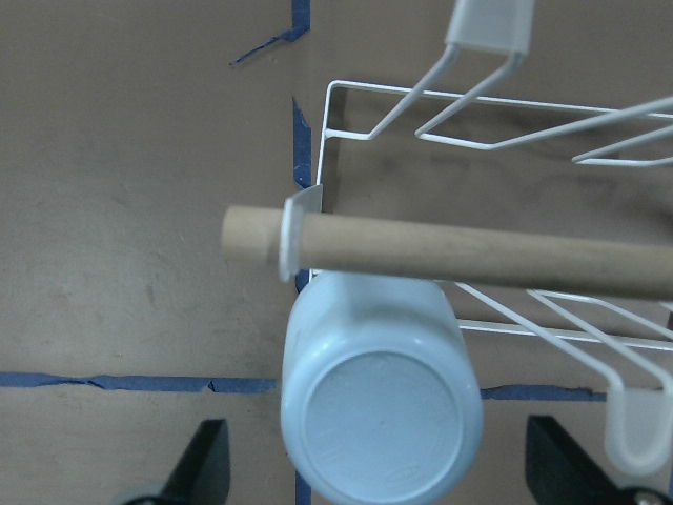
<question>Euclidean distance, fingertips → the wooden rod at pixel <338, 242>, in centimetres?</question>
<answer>8.0</answer>
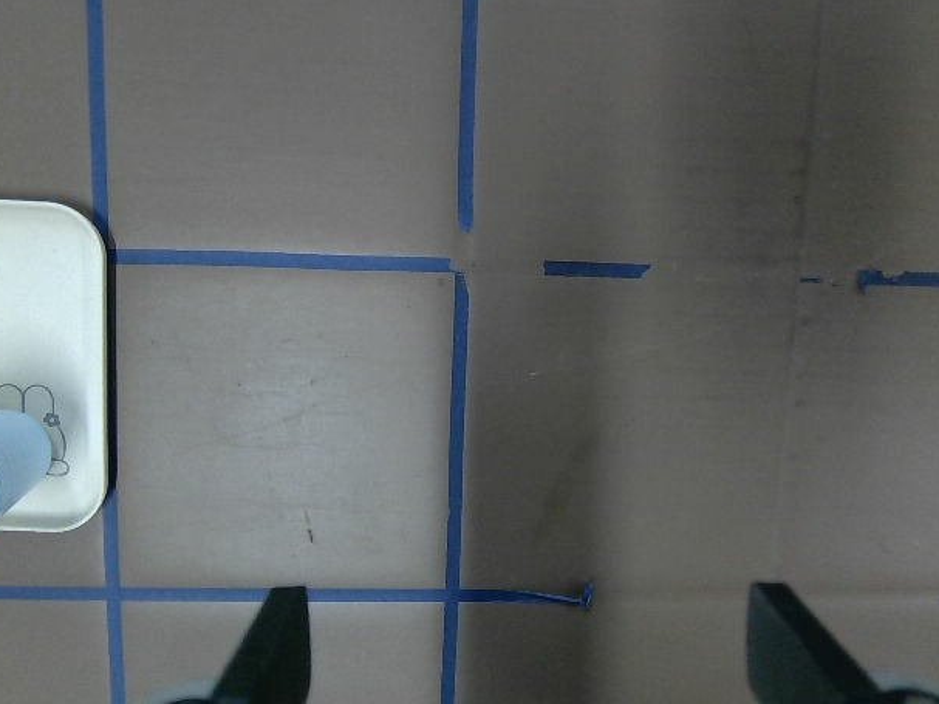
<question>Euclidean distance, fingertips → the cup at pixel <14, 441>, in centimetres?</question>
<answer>41.1</answer>
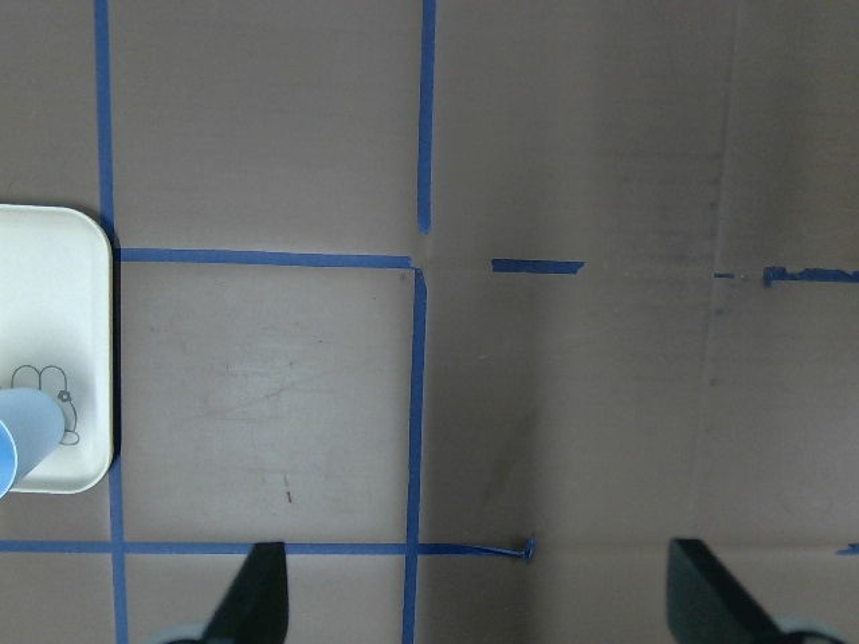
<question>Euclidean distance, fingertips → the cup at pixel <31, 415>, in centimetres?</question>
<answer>40.9</answer>
